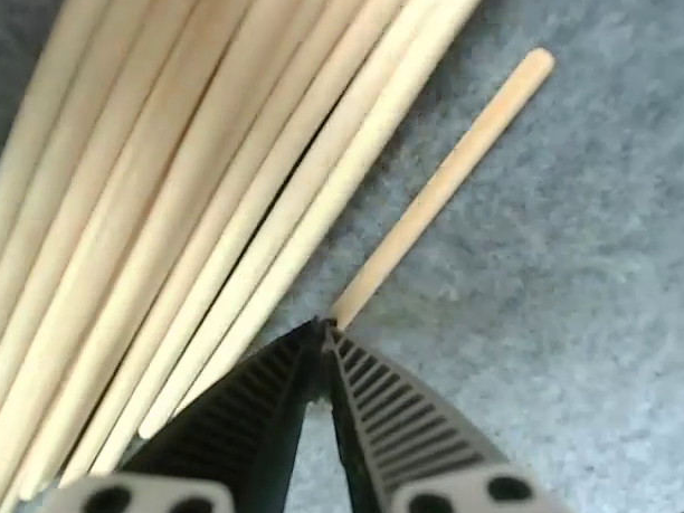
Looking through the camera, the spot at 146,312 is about 11 cm away.
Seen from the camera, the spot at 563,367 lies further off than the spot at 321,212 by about 4 cm.
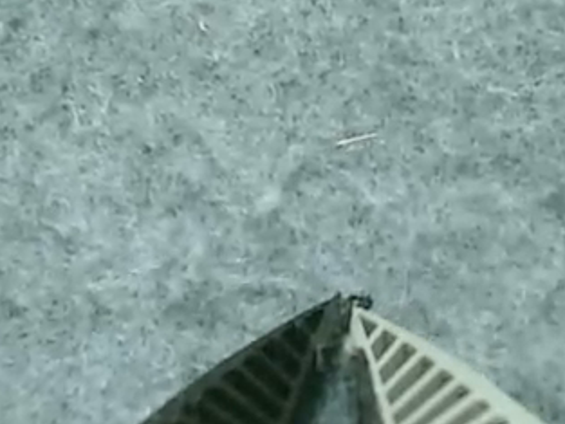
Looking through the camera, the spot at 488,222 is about 13 cm away.
